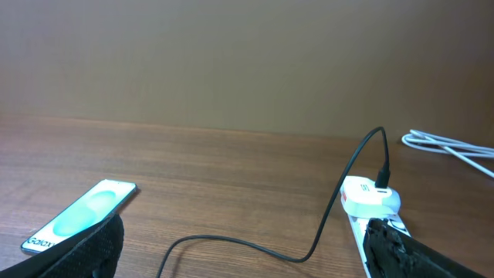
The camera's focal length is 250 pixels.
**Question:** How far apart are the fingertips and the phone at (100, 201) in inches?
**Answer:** The gap between the jaw tips and the phone at (100, 201) is about 14 inches.

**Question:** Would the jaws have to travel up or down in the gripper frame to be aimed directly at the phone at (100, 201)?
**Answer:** To aim directly at the phone at (100, 201), the end effector must shift, in its own frame, down.

